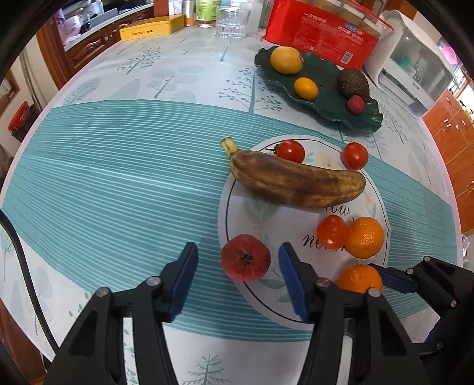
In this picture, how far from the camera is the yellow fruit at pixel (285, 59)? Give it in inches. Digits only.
8.2

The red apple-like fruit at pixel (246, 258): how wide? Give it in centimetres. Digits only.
3.2

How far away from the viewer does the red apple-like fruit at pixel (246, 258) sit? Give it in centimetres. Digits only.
11.3

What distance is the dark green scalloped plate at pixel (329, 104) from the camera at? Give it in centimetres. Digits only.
22.5

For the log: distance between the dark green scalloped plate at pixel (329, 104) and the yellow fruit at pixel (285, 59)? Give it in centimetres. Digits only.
9.8

